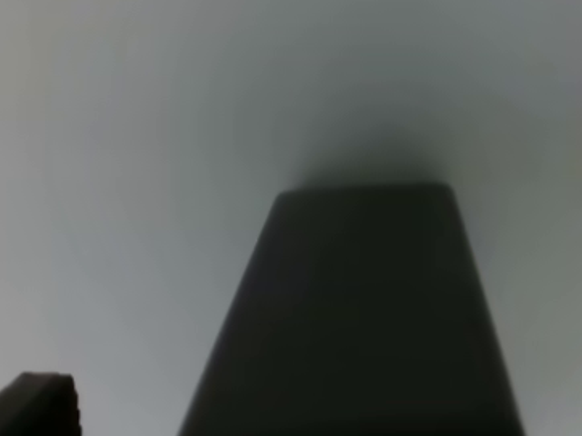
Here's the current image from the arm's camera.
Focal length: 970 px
**Question:** Identify the one closer to the camera: point column 150, row 335 or point column 410, row 359.
**Answer:** point column 410, row 359

**Question:** Identify the one closer to the camera: point column 29, row 411 or point column 166, row 306.
**Answer:** point column 29, row 411

**Question:** Identify the one closer to the camera: point column 537, row 375 or point column 274, row 398.
**Answer:** point column 274, row 398

**Question:** How far into the scene is point column 528, row 266, counting from the camera?
**Answer:** 18.0 cm

**Question:** Length of the straight line joining point column 166, row 306 and point column 528, row 266?
**Answer:** 6.8 cm

**Question:** What's the 3D distance point column 150, row 335 to point column 274, row 398?
**Answer:** 9.8 cm

